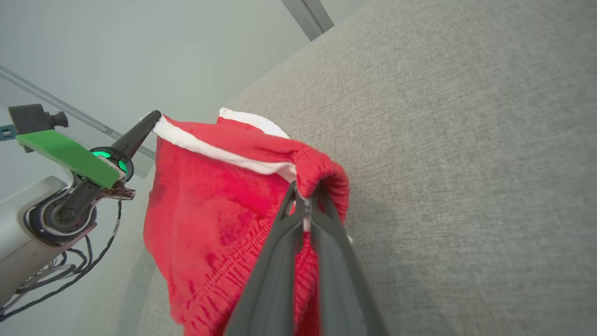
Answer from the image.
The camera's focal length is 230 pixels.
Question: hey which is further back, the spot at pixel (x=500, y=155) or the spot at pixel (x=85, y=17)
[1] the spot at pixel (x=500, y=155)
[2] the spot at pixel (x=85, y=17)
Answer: [2]

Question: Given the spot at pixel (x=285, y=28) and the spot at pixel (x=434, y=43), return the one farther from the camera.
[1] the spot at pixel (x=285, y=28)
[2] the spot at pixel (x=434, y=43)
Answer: [1]

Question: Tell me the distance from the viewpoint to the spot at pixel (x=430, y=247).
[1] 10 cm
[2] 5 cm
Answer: [1]

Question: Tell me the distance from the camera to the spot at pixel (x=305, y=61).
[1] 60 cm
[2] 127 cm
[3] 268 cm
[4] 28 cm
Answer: [4]

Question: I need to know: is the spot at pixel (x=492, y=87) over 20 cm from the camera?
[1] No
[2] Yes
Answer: [1]

